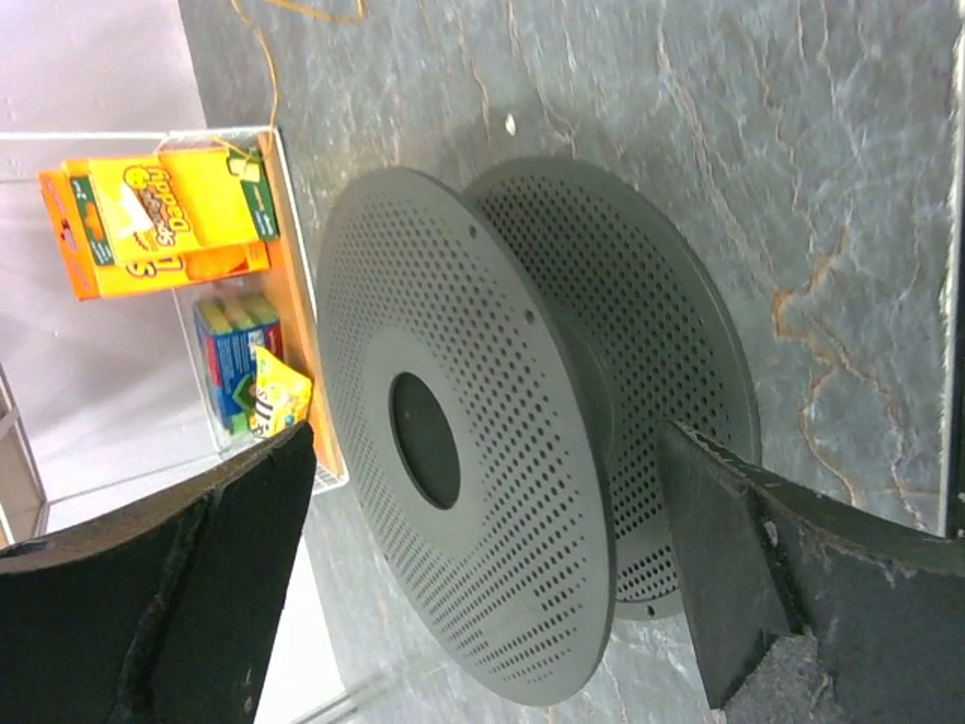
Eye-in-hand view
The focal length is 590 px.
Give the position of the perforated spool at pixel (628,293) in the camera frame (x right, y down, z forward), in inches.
(1.8, -0.9, 8.0)
